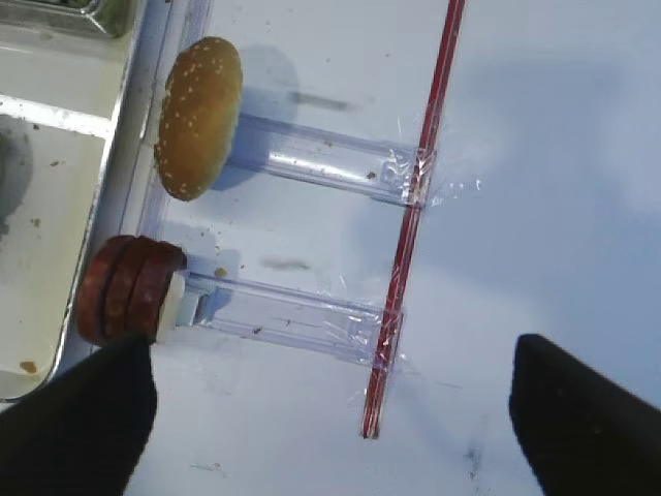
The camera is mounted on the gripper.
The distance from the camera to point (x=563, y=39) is 34.4 cm.
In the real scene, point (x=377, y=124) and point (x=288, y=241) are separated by 9.8 cm, point to point.
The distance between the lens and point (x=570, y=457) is 9.4 cm.
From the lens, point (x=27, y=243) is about 32.4 cm away.
